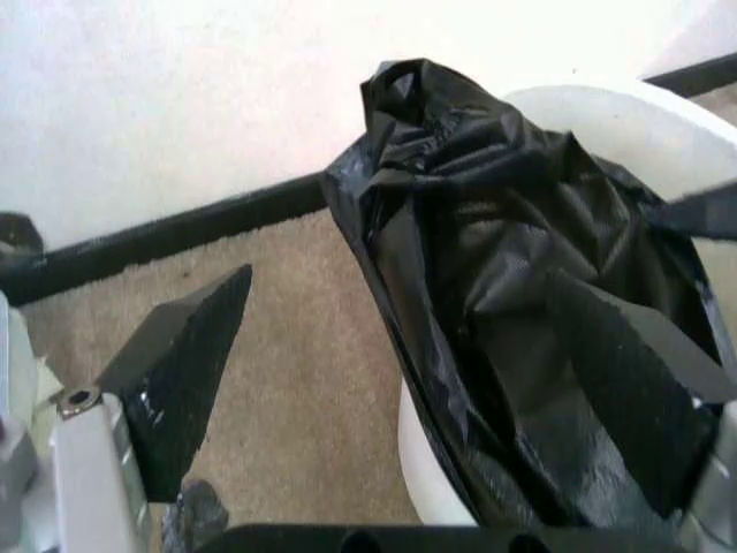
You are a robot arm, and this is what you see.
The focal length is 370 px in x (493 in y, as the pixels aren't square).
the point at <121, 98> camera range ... 37 cm.
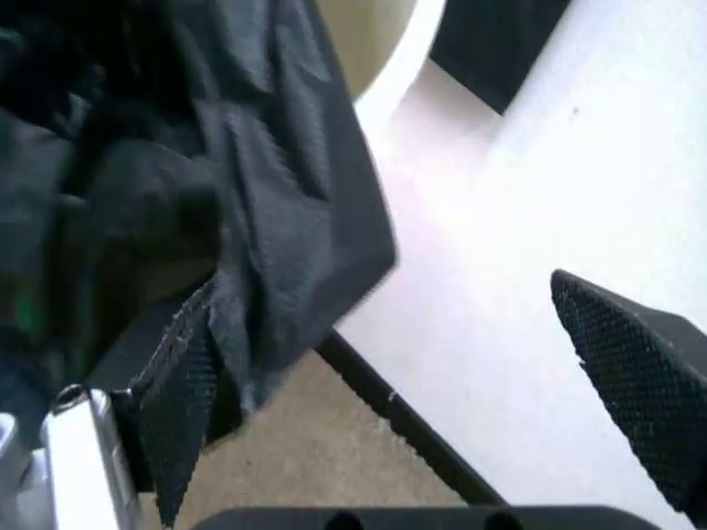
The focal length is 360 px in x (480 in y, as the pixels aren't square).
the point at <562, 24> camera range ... 35 cm.
